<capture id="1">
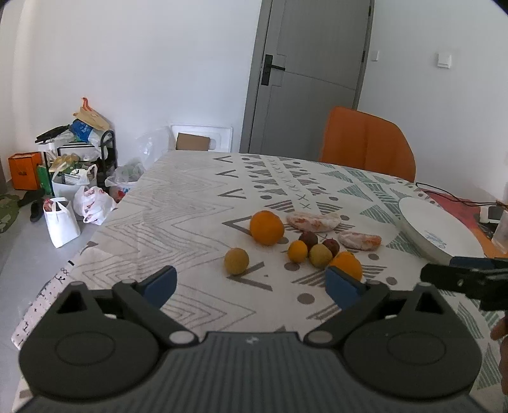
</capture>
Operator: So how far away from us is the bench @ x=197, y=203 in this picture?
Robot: 33.6 centimetres
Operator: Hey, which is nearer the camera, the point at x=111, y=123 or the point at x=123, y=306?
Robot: The point at x=123, y=306
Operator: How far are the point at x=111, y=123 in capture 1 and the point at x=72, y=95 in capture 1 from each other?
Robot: 46.1 centimetres
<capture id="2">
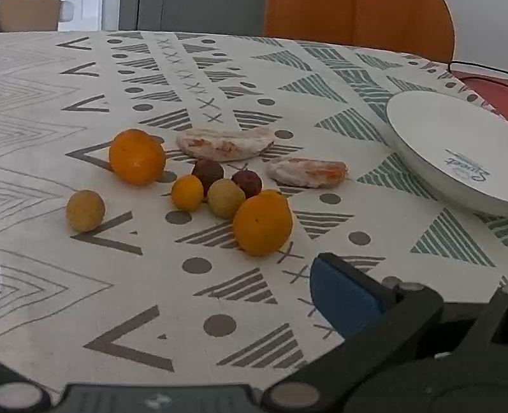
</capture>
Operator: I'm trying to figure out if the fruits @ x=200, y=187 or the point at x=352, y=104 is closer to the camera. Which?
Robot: The fruits @ x=200, y=187
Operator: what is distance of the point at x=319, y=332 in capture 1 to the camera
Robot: 6.2 centimetres
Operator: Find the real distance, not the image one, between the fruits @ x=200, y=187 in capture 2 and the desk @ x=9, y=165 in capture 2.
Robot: 14.3 centimetres
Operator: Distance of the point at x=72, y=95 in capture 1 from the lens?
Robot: 128.6 centimetres
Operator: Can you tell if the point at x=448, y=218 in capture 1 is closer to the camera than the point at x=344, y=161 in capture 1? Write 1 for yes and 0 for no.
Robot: 1
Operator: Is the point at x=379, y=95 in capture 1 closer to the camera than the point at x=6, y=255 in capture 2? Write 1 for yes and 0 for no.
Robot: 0
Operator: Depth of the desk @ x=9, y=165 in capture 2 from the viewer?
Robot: 31.7 centimetres
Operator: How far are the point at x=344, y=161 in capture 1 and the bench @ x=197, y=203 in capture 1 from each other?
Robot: 64.0 centimetres
